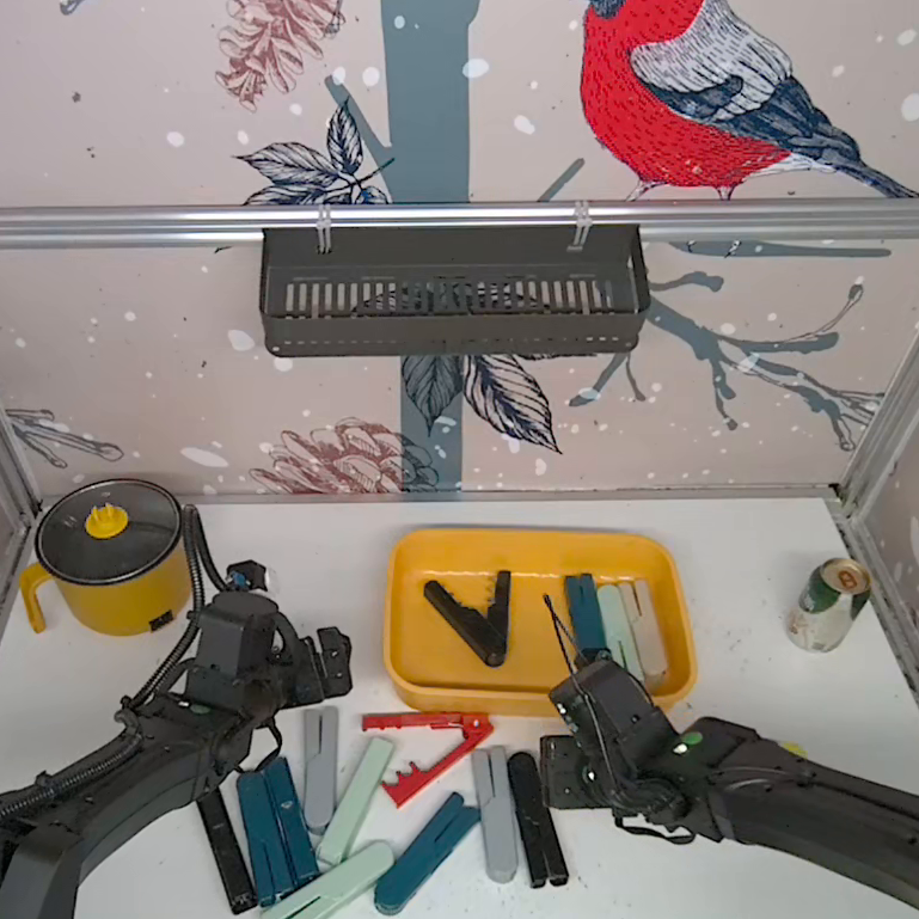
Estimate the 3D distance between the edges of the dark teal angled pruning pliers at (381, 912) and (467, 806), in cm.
13.6
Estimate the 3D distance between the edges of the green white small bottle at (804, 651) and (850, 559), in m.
0.122
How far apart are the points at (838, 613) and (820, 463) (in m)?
0.321
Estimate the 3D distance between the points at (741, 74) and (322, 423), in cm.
62.3
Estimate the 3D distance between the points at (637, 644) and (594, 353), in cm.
37.5
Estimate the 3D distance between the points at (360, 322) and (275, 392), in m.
0.157
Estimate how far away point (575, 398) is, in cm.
116.6
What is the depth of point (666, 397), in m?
1.164
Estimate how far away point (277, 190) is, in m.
0.950
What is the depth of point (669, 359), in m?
1.116
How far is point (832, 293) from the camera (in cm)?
103.9
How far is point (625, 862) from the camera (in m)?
0.900
